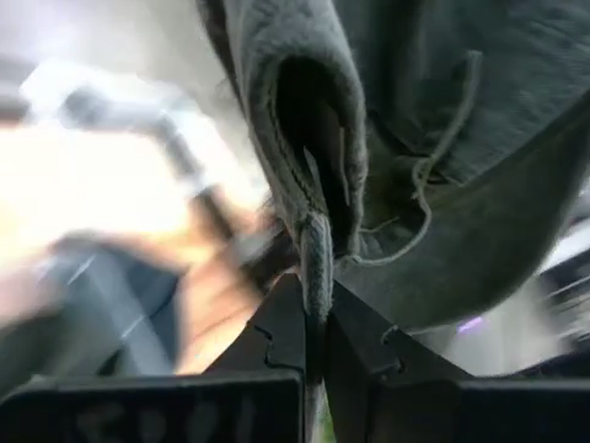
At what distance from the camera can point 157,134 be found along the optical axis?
851mm

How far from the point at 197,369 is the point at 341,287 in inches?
21.47

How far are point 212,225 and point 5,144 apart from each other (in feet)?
1.23

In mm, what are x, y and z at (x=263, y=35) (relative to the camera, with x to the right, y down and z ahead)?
(-7, -39, 84)

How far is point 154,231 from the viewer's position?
67.6cm

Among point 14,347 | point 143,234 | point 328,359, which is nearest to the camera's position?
point 328,359

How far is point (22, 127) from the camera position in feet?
1.95

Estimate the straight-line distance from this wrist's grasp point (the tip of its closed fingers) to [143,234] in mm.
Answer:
604

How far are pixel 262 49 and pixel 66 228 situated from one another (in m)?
0.57

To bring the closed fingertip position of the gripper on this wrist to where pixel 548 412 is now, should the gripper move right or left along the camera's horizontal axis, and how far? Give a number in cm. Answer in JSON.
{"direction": "right", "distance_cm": 1.9}

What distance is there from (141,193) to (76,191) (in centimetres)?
12.1

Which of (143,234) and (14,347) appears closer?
(14,347)

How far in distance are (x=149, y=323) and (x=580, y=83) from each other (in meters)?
0.56

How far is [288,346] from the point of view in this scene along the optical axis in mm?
67

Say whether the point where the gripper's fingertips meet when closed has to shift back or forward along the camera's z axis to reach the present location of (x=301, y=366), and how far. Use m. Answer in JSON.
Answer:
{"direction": "back", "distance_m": 0.047}

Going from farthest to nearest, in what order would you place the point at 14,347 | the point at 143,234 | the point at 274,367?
the point at 143,234
the point at 14,347
the point at 274,367

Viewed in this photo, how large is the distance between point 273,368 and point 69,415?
31 mm

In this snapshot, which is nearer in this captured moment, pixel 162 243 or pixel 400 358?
pixel 400 358

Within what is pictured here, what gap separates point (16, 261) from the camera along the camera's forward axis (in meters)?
0.48

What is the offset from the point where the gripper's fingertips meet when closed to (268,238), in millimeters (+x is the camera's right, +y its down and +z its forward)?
(-52, 9, 588)

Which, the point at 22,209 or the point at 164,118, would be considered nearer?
the point at 22,209

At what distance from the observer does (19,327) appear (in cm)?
43.2

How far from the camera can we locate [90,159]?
661 millimetres

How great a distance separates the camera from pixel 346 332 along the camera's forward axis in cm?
7.4

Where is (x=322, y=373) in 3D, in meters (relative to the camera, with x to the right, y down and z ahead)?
(0.006, 0.035, 0.092)

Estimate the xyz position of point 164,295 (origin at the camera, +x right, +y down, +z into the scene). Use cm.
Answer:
(-20.4, 11.6, 61.0)

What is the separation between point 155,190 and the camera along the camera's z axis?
2.431ft
